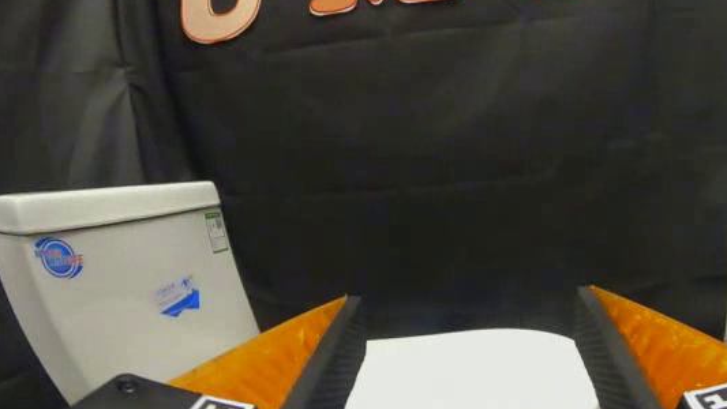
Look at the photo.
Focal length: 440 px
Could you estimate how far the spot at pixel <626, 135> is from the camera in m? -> Close to 1.00 metres.
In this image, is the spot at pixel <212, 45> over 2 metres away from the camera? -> No
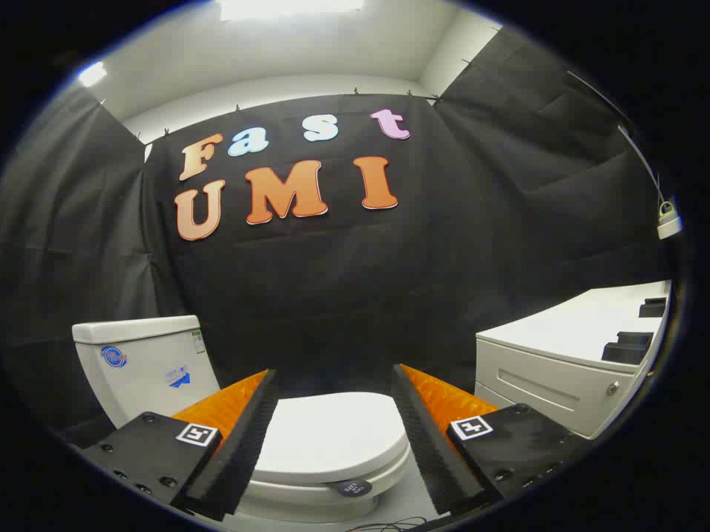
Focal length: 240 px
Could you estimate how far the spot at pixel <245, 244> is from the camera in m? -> Close to 1.12 metres.
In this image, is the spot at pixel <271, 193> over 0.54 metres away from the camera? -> Yes
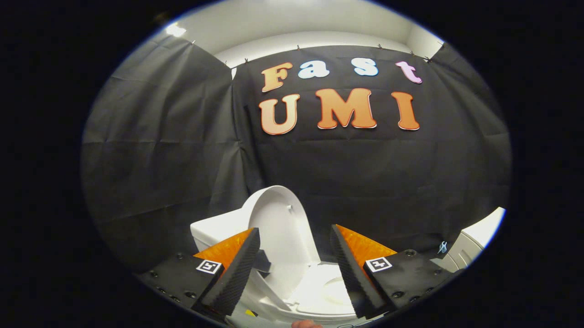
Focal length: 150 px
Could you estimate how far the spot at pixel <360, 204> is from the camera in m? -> Close to 0.97 metres.
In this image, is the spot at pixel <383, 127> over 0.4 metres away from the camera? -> Yes
